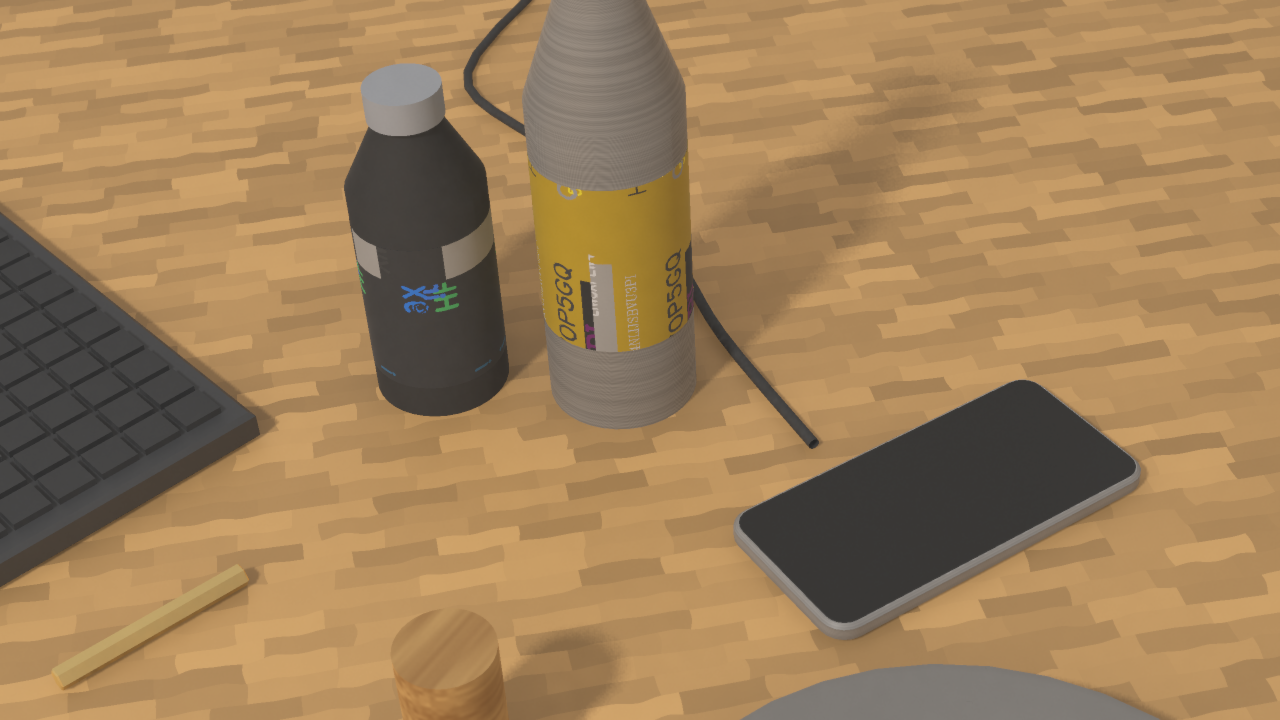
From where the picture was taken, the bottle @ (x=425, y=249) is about 718 mm away.
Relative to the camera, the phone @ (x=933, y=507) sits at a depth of 705 mm.
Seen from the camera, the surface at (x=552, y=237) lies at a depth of 711 mm.
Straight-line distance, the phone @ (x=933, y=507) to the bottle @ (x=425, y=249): 213 mm.
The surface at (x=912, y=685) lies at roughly 623 mm from the camera.
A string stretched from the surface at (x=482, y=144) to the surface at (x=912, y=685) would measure 404 mm.
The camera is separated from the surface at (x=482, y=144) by 925 mm.
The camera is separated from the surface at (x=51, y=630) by 690 mm.
